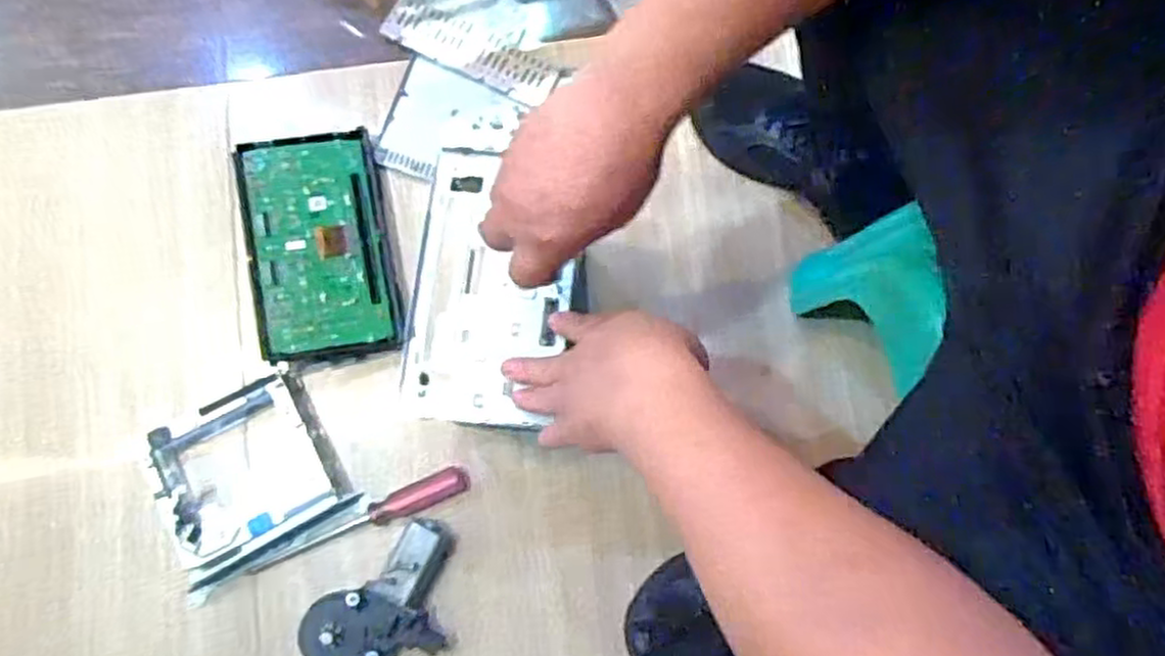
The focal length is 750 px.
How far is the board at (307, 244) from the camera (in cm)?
68.9
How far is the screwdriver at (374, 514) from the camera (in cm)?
65.5
